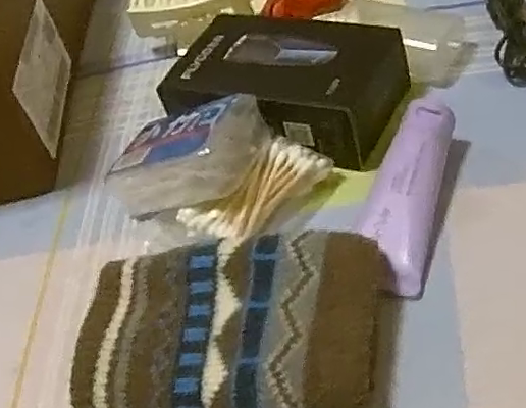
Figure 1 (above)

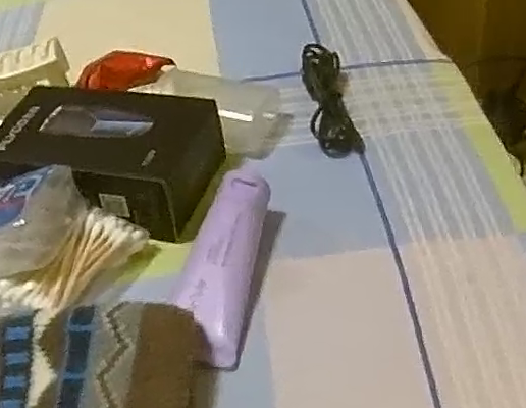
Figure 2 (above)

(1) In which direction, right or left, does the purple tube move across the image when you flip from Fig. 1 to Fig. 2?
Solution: left
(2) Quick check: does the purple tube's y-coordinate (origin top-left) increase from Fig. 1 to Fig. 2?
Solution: yes
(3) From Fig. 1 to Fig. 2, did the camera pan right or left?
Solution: right
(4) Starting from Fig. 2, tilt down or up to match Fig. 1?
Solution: down
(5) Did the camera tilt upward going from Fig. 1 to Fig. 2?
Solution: yes
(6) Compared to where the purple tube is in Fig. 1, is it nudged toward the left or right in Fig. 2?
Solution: left
